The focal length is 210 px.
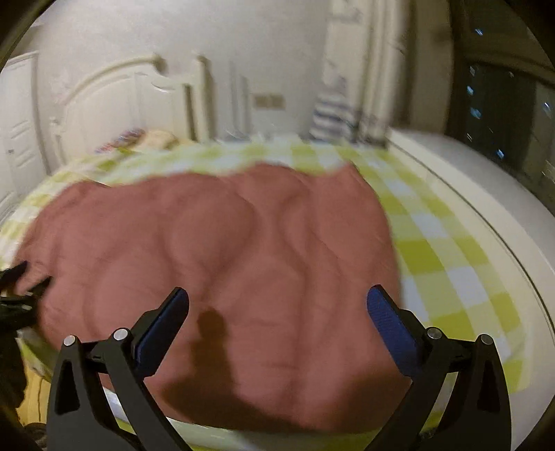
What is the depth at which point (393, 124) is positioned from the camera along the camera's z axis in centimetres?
50.5

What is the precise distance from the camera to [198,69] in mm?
866

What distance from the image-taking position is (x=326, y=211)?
0.618 ft

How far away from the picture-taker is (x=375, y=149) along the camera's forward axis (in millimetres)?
537

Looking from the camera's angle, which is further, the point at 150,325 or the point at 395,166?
the point at 395,166

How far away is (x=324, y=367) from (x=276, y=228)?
0.372 ft

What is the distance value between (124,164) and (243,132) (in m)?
0.822

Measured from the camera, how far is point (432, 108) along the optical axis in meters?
0.590

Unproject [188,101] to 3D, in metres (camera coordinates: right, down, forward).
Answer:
(-0.533, -0.752, 0.996)

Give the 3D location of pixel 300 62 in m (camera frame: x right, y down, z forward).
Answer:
(0.116, -0.929, 0.909)

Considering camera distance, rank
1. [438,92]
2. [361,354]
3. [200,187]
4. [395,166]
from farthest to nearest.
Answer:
[438,92], [395,166], [200,187], [361,354]

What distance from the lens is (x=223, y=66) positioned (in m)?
0.911

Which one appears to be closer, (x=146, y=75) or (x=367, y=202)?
(x=367, y=202)

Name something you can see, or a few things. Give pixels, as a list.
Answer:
- white ledge (465,180)
- dark window (502,90)

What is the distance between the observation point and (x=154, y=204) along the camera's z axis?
0.668 feet

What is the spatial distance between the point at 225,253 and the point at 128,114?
1.480m

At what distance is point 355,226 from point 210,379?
0.495 ft

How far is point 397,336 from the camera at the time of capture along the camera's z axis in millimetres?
72
